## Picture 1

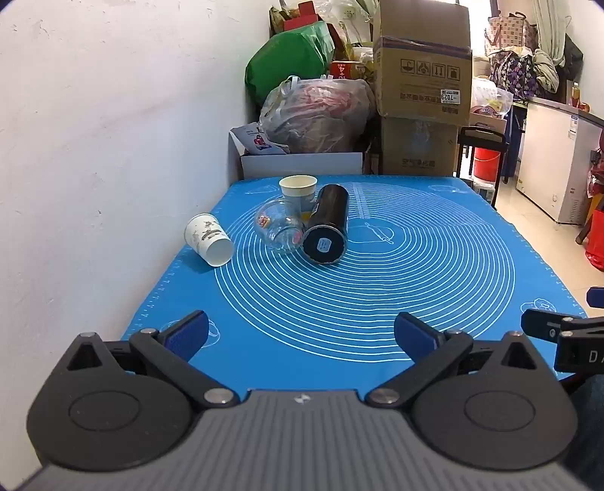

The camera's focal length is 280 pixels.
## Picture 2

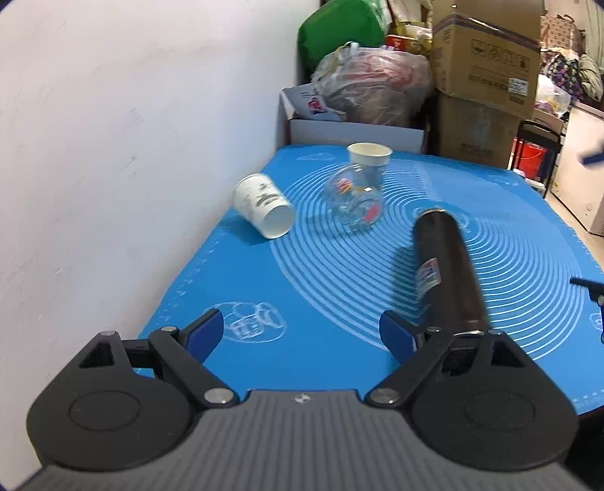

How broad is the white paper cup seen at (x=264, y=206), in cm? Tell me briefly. Best guess: 5.9cm.
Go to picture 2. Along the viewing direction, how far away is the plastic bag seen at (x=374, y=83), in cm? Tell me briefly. 67.7cm.
